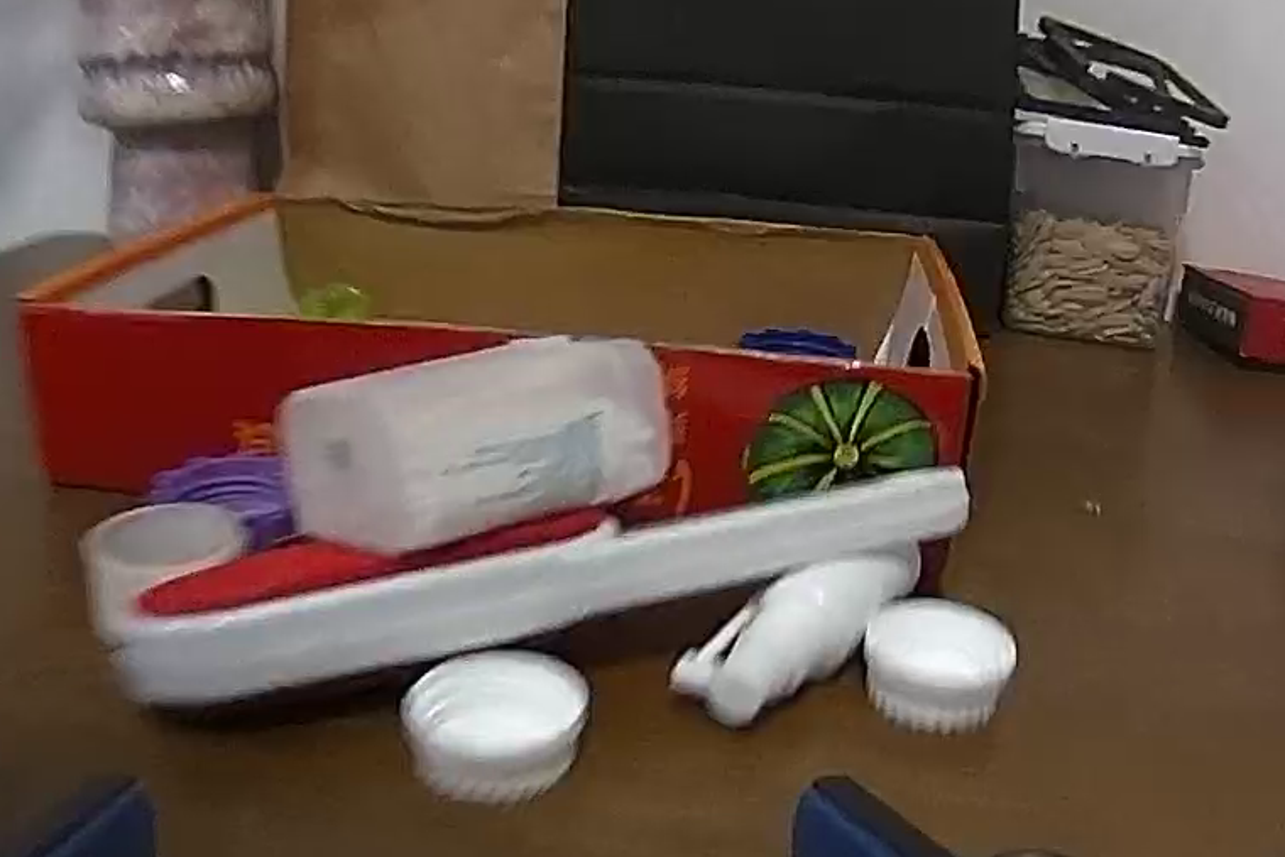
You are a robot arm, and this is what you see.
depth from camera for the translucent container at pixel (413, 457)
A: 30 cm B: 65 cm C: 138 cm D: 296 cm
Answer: A: 30 cm
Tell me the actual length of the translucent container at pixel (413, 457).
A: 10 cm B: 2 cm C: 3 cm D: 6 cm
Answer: A: 10 cm
